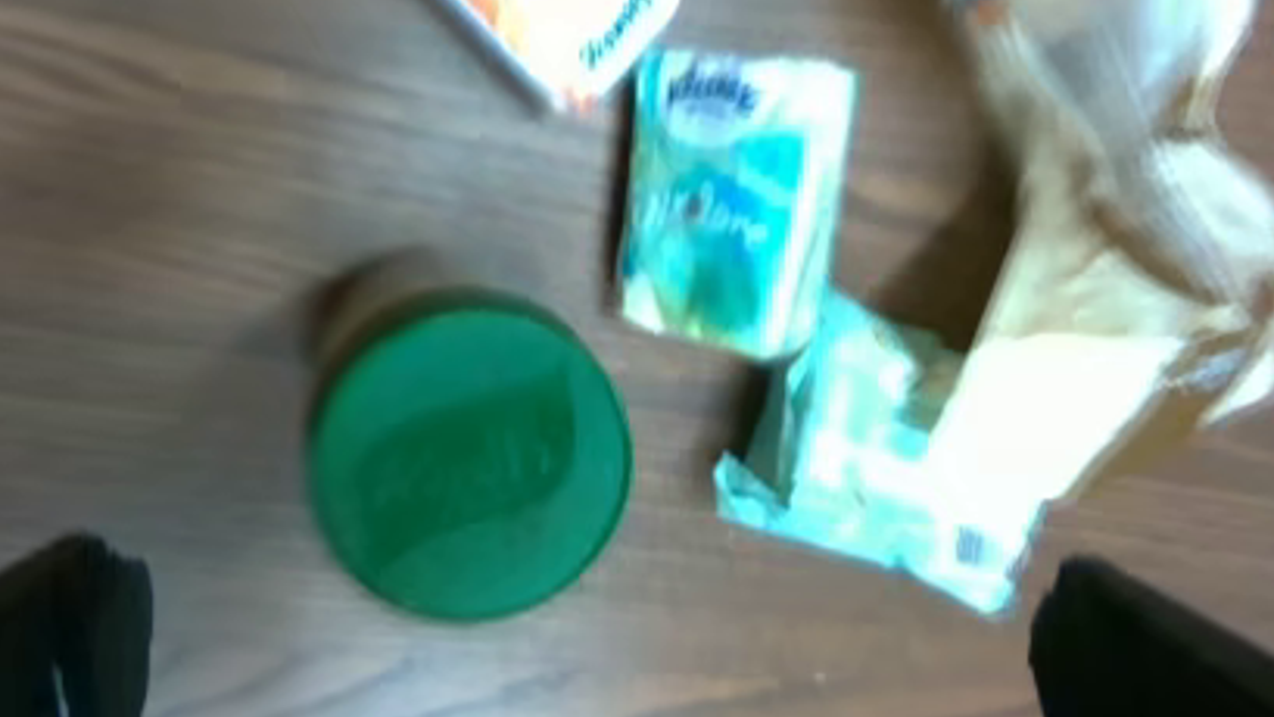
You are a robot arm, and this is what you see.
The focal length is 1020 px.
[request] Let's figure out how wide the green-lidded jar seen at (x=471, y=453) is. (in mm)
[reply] Maybe 66 millimetres.
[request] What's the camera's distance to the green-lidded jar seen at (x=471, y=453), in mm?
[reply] That's 202 millimetres.
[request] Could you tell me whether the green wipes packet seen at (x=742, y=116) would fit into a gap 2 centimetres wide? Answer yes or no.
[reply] no
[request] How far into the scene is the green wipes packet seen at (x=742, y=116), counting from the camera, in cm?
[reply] Approximately 25.1 centimetres.
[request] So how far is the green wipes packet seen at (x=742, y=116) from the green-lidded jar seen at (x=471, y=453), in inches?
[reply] It's about 4.2 inches.
